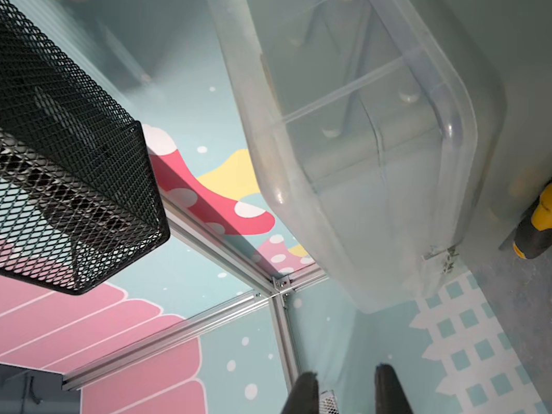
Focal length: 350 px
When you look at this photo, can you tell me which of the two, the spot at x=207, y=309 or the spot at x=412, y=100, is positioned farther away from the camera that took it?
the spot at x=207, y=309

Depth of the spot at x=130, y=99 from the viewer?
0.406 metres

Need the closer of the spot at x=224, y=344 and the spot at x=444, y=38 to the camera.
the spot at x=444, y=38

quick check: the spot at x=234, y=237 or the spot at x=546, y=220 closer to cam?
the spot at x=546, y=220

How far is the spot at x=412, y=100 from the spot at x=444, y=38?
0.031 metres

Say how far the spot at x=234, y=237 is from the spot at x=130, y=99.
0.318 metres

